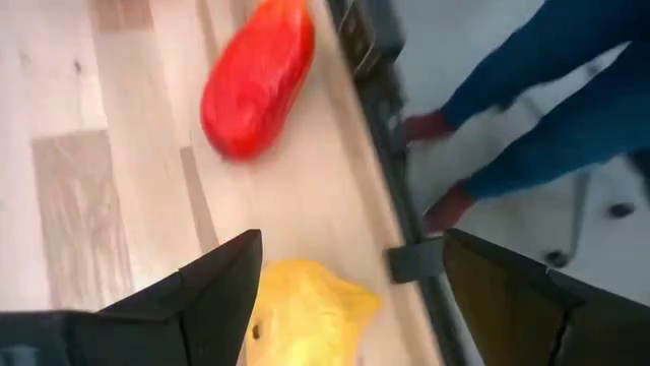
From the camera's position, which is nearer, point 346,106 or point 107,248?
point 107,248

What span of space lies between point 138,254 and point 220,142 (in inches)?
3.67

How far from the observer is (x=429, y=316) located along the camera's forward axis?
0.247m

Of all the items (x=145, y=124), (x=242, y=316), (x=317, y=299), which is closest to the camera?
(x=242, y=316)

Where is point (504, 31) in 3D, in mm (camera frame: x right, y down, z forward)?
(815, -713, 1497)

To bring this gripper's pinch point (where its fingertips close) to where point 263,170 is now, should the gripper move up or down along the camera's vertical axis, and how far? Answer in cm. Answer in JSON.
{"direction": "up", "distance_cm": 3.1}

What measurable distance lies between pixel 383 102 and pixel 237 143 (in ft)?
0.403

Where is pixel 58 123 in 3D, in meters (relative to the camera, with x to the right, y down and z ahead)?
(-0.188, -0.044, 0.228)

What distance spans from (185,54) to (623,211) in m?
1.747

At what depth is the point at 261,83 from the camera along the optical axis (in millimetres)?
212

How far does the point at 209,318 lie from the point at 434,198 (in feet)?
3.911

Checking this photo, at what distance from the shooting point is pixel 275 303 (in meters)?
0.175

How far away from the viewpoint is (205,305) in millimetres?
65

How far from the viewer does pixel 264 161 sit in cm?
25.1

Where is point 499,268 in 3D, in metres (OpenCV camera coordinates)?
(0.041, 0.020, 0.078)

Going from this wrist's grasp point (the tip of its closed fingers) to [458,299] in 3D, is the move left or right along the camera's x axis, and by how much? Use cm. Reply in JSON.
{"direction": "right", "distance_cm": 2.9}

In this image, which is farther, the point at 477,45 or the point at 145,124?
the point at 477,45

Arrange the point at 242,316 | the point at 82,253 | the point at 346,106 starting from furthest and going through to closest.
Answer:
the point at 346,106 → the point at 82,253 → the point at 242,316

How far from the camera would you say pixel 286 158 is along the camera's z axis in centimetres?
25.5

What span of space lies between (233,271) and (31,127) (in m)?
0.239

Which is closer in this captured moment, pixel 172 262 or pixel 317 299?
pixel 317 299

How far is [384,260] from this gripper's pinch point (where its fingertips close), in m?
0.149

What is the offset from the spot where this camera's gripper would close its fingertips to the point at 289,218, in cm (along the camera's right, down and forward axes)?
(-3.8, 0.4, 13.4)

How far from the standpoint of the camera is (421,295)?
0.249m

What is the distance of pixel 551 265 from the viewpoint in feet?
4.035

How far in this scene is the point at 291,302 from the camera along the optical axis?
175mm

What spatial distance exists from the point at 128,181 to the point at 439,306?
0.244 m
